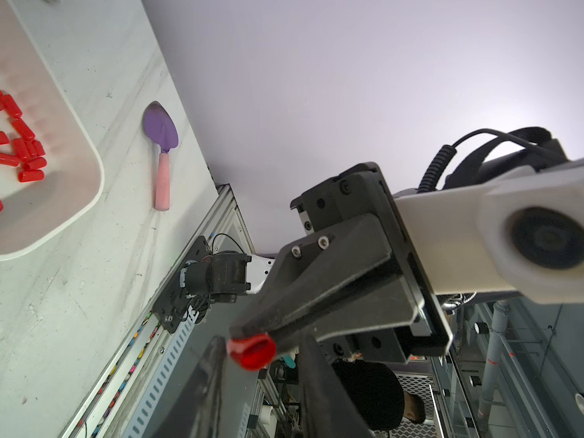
Operator: What is the lateral distance, with direction, from the gripper tips to the white tray at (x=44, y=204)?
1. left: 264 millimeters 2. right: 264 millimeters
Robot: 1
Operator: How far does the camera sit from the white tray at (x=44, y=204)?
1. 629 millimeters 2. 75 millimeters 3. 153 millimeters 4. 310 millimeters
Robot: 4
